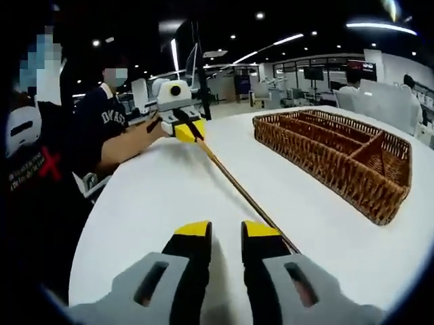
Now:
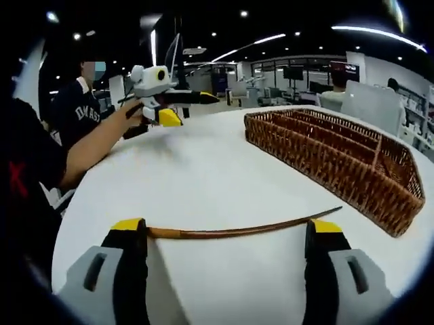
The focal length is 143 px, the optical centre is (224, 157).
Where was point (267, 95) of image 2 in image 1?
[290, 96]
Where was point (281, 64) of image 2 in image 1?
[302, 64]
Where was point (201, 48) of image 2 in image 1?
[221, 51]
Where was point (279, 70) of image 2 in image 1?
[300, 71]
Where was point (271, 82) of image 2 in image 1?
[293, 83]
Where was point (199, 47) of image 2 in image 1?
[219, 50]
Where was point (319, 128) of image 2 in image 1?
[315, 127]
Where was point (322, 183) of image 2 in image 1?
[308, 170]
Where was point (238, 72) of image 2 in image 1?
[260, 74]
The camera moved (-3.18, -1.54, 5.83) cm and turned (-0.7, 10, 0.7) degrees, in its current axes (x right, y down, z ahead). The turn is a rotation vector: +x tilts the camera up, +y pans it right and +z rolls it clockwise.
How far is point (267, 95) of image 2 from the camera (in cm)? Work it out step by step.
Same point in image 1: (290, 96)
Lens distortion: too large to triangulate
Depth by eye ≈ 496.8 cm
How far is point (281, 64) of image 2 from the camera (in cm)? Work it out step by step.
Same point in image 1: (302, 64)
Lens distortion: too large to triangulate
Depth by eye ≈ 479.6 cm
